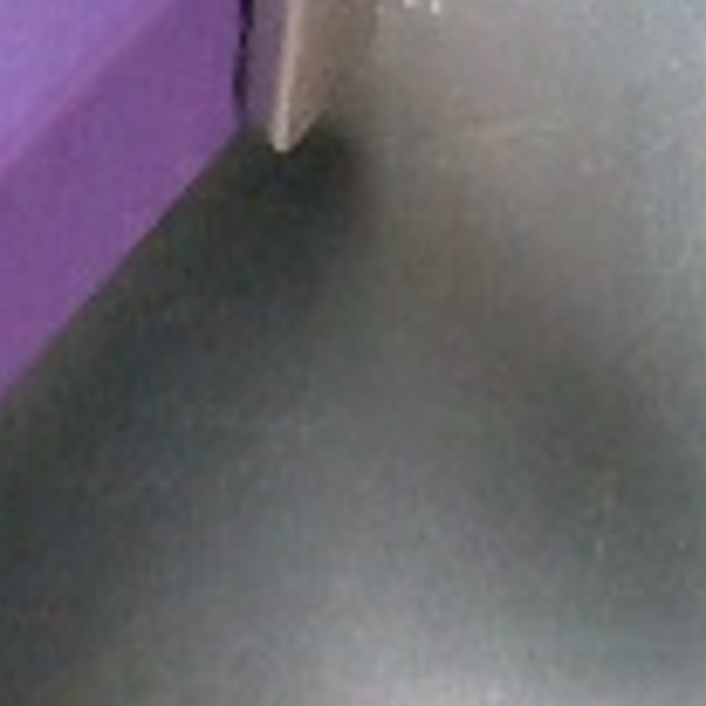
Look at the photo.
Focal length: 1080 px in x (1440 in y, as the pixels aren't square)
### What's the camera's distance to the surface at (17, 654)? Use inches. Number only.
5.1

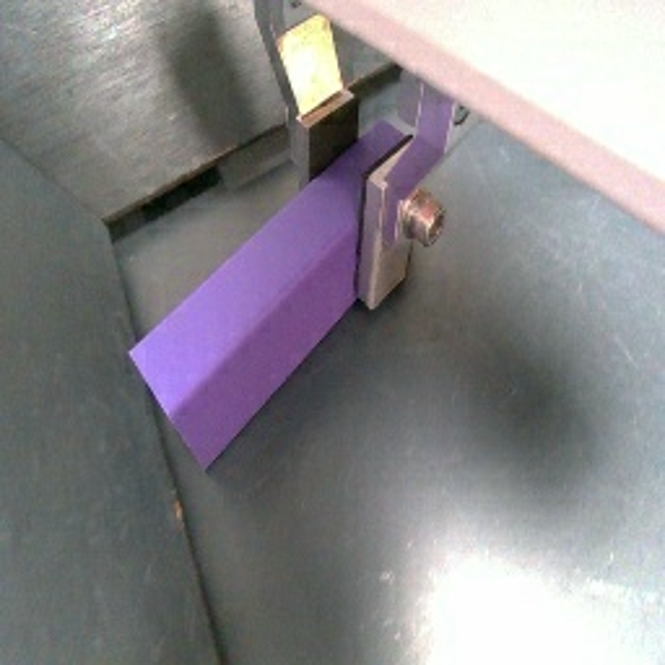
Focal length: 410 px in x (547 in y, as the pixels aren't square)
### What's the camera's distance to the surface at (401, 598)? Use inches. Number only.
4.1

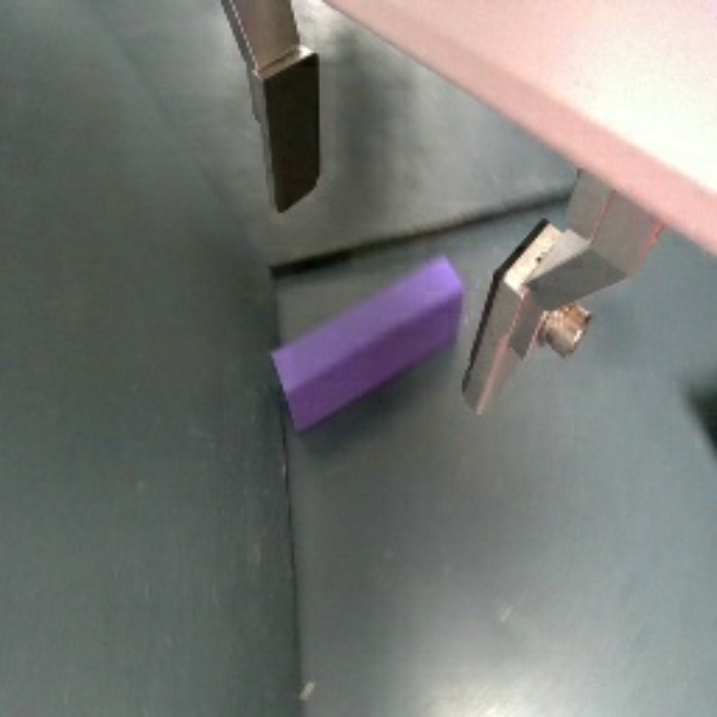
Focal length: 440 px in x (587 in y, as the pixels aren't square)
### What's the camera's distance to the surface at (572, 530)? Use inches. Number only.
7.8

